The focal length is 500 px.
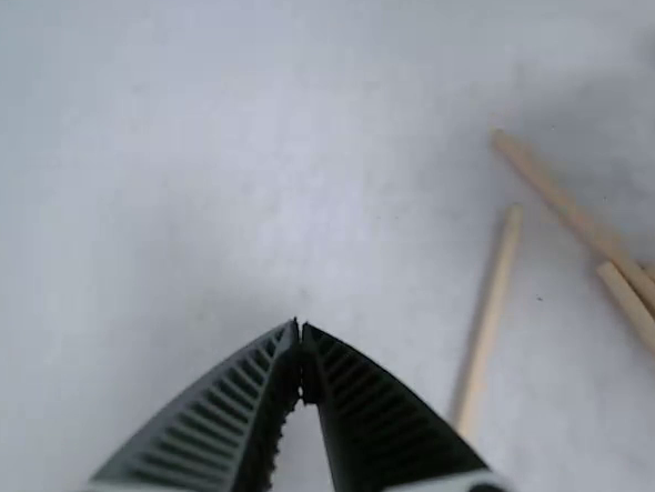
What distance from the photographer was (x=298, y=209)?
0.605 feet

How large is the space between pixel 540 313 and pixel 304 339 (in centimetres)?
7.7

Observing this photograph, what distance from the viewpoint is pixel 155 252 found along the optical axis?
0.190m

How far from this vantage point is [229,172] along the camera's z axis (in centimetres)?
19.5

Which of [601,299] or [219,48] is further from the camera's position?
[219,48]

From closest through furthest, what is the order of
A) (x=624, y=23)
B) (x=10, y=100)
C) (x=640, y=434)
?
(x=640, y=434), (x=624, y=23), (x=10, y=100)

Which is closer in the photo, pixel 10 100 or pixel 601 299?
pixel 601 299

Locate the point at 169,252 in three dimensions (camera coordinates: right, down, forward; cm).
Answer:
(-5.9, 0.2, 18.9)

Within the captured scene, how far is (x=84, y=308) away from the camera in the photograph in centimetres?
18.8

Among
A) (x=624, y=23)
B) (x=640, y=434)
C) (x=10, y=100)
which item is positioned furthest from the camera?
(x=10, y=100)

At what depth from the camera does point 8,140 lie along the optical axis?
22.4 cm

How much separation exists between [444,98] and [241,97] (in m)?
0.081

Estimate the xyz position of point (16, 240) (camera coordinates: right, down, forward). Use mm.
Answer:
(-128, -2, 205)

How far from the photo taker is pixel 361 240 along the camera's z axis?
0.175 meters

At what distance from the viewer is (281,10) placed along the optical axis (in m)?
0.216

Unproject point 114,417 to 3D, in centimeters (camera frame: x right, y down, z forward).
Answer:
(-7.2, 5.8, 17.2)

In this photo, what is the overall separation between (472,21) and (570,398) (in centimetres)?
13.9

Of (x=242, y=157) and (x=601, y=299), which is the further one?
(x=242, y=157)

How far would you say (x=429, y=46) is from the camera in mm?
196

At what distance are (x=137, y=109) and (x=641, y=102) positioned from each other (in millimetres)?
192

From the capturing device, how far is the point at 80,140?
8.46 inches

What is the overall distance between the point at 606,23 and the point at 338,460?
0.180m

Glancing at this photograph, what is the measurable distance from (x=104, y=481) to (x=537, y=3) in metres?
0.205
